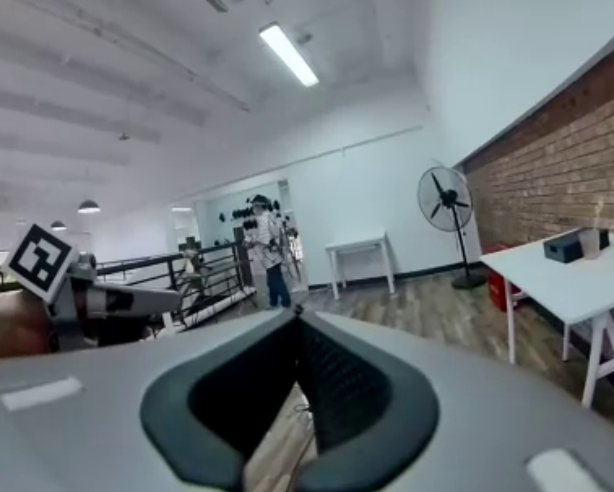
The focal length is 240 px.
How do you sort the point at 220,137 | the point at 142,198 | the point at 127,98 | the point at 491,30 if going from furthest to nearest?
the point at 142,198 → the point at 220,137 → the point at 127,98 → the point at 491,30

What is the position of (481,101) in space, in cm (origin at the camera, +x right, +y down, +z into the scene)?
(131.6, -100.1, 138.0)

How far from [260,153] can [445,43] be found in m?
3.26

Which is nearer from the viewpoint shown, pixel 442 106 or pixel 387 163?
pixel 442 106

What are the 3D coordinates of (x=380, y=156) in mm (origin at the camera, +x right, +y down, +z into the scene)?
(1096, -1276, 3324)

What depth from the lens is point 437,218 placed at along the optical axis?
111.41 inches

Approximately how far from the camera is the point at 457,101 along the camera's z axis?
184.4 cm

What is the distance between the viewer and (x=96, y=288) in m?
0.21

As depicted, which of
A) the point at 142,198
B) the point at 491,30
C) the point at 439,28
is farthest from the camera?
the point at 142,198

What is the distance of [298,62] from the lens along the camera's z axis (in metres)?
2.16

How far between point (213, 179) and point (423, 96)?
3.98m

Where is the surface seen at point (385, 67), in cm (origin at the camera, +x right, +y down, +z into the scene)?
(121.9, -260.7, 293.5)

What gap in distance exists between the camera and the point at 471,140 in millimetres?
1861

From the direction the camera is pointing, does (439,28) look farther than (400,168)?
No

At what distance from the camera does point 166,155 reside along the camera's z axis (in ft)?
15.91

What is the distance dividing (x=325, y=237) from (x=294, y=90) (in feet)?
8.37

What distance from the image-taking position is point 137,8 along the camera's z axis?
1373 millimetres

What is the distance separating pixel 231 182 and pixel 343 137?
7.321 feet

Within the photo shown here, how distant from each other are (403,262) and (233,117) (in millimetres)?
3924

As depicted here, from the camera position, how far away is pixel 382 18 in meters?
1.90

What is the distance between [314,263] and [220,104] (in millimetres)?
3331

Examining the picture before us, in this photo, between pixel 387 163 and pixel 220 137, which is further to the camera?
pixel 220 137

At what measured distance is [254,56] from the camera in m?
2.56
